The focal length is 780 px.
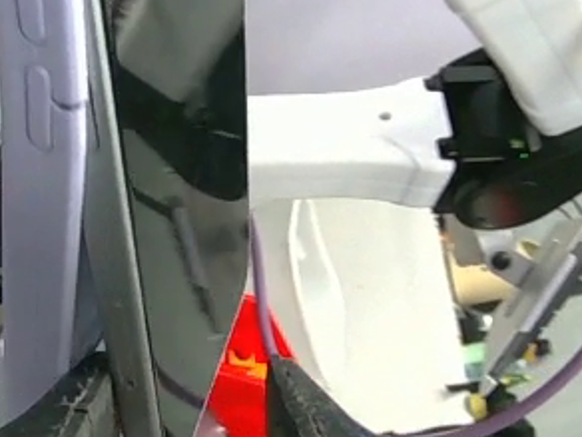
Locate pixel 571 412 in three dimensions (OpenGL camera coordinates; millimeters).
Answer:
(923, -645, -2663)

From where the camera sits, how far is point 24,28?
0.096m

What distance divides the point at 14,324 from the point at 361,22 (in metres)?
0.647

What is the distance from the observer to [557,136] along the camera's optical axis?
434 mm

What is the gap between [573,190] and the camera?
1.506 feet

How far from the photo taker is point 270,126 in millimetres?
452

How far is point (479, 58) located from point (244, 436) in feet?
1.901

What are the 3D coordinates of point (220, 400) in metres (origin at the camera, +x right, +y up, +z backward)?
(-0.080, -0.204, -0.863)

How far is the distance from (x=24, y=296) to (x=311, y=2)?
0.631 m

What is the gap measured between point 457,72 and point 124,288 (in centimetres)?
38.2

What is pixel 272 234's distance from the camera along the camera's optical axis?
1215mm

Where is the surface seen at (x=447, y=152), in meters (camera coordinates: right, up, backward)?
(0.087, 0.036, -0.456)

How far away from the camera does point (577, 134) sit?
0.430 metres

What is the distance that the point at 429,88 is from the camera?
0.473 metres

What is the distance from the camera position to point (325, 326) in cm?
136.8

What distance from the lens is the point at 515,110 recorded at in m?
0.448
